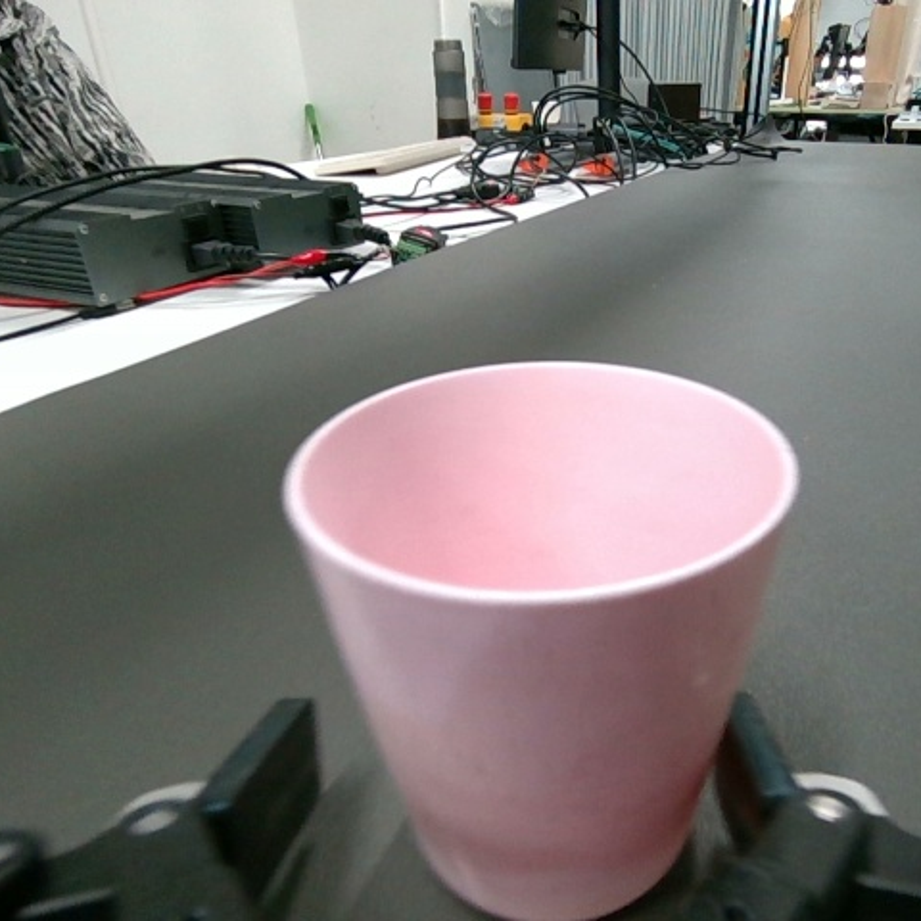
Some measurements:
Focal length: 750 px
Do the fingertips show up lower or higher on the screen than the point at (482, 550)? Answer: lower
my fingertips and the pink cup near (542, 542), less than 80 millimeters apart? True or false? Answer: true
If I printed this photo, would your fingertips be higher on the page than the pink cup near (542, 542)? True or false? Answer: false
